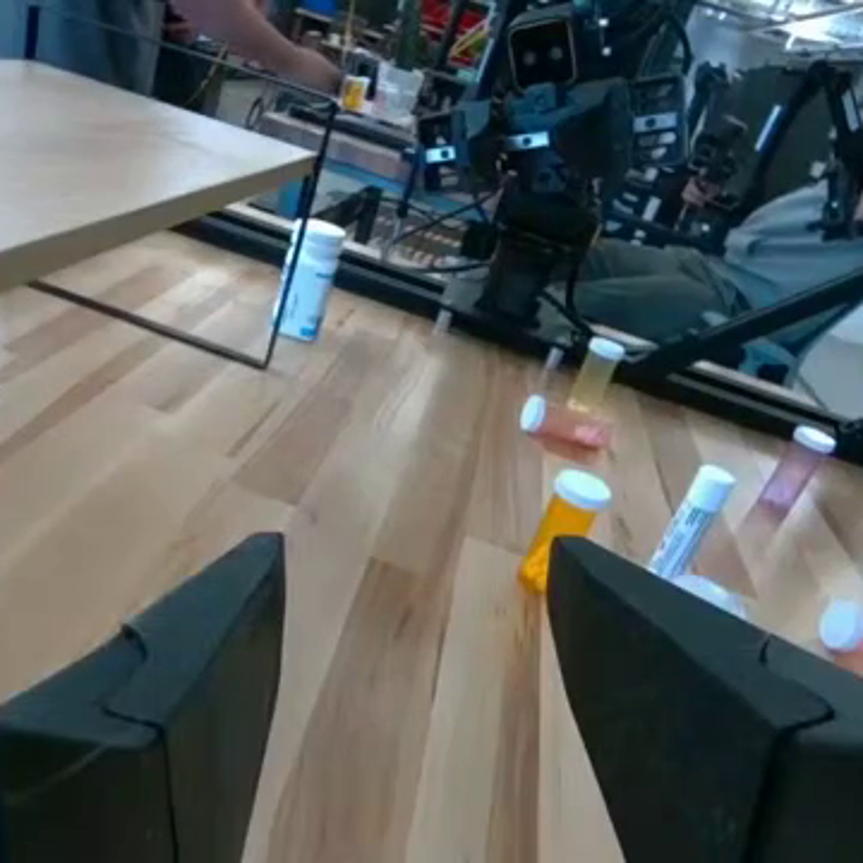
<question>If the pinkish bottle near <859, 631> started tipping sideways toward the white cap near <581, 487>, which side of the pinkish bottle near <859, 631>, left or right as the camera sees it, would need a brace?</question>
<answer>left</answer>
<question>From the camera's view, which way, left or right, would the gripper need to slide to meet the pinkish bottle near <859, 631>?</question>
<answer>right</answer>
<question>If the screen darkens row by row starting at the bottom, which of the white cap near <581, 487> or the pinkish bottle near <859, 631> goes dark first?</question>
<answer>the pinkish bottle</answer>
